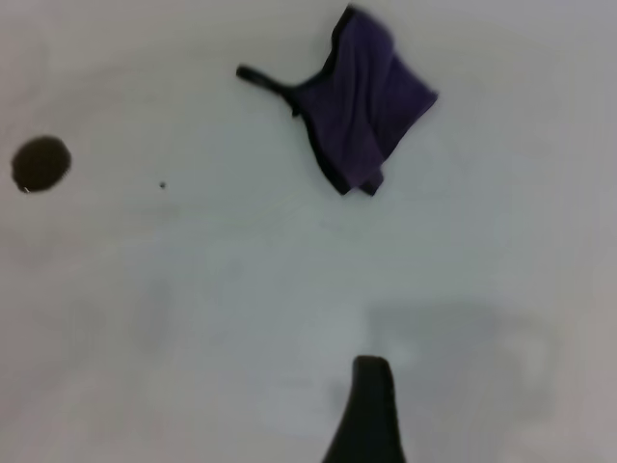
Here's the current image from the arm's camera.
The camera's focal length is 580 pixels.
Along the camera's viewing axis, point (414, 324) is 44.7 centimetres out.
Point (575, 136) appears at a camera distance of 46.6 centimetres.
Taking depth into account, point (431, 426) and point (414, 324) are 7.5 centimetres apart.
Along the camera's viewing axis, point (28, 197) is 49.0 centimetres out.
